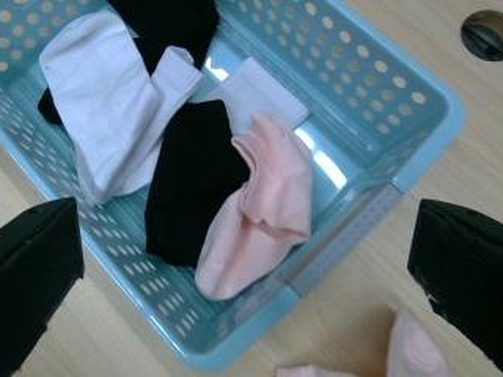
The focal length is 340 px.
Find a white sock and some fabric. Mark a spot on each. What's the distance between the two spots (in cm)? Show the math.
White sock: at (176, 77), depth ≈ 25.1 cm
Fabric: at (260, 225), depth ≈ 24.0 cm
Offset in the image plane ≈ 12.3 cm
Depth offset = 25.1 - 24.0 = 1.1 cm
Total distance = √(offset in the image plane² + depth offset²) = √(12.3² + 1.1²) = 12.3 cm
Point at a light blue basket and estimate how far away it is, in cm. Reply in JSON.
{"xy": [381, 128], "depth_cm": 25.4}
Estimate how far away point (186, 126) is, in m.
0.253
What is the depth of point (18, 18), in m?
0.265
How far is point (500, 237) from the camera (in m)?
0.066
